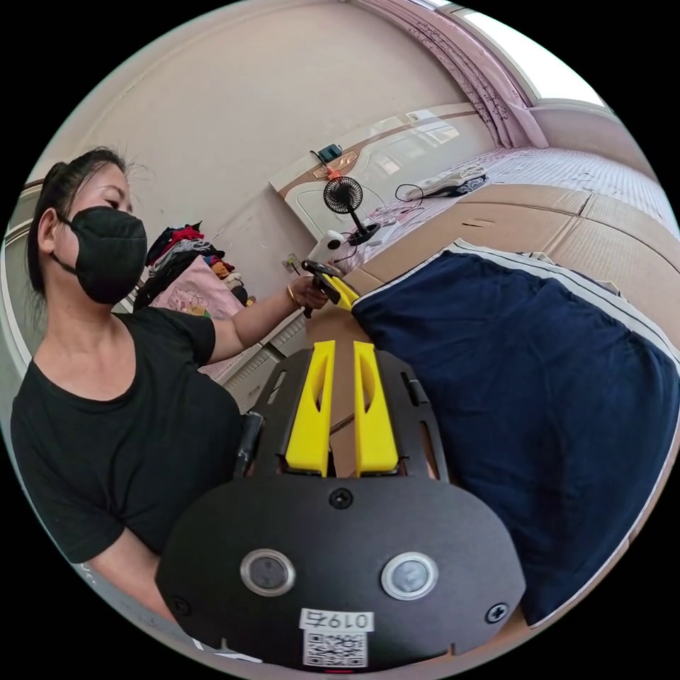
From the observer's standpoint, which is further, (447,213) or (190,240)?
(190,240)

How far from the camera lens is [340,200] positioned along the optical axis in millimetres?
1159

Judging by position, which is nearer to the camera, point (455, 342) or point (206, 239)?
point (455, 342)

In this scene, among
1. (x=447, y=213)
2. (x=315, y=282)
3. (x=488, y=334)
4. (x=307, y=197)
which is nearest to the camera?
(x=488, y=334)

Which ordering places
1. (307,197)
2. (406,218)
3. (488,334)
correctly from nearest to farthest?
(488,334)
(406,218)
(307,197)

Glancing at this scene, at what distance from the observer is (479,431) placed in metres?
0.214

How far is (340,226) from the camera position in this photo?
1.606 m

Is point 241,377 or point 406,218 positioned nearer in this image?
point 406,218

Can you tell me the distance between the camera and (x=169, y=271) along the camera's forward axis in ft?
3.839

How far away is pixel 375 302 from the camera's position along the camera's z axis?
562 mm

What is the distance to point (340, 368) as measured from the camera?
52.2 centimetres

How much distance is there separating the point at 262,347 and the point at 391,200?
5.619 ft

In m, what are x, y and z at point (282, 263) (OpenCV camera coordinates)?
(-0.609, -0.838, 1.892)

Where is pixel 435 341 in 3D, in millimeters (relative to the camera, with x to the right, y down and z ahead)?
(180, -7, 355)

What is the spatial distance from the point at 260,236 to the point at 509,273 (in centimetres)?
203.2

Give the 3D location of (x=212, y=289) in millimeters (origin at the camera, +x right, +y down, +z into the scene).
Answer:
(-981, -424, 1284)

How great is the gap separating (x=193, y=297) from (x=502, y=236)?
6.153 ft

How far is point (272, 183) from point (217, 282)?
1.061 metres

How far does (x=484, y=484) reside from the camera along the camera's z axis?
167mm

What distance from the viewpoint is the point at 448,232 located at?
26.38 inches

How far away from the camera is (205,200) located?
138.3cm

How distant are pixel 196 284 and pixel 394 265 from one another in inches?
56.26

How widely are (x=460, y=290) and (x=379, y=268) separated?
0.470 metres
